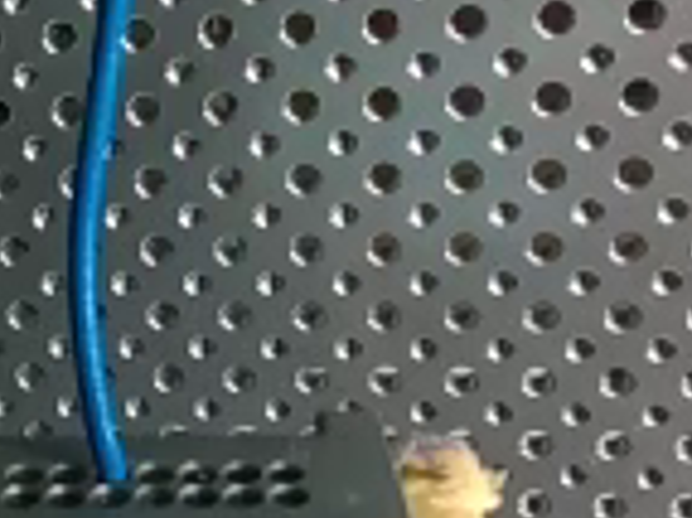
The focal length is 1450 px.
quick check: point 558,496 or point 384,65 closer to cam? Point 384,65.
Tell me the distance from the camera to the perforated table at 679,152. 35.7 cm.
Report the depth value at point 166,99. 35.5 cm.
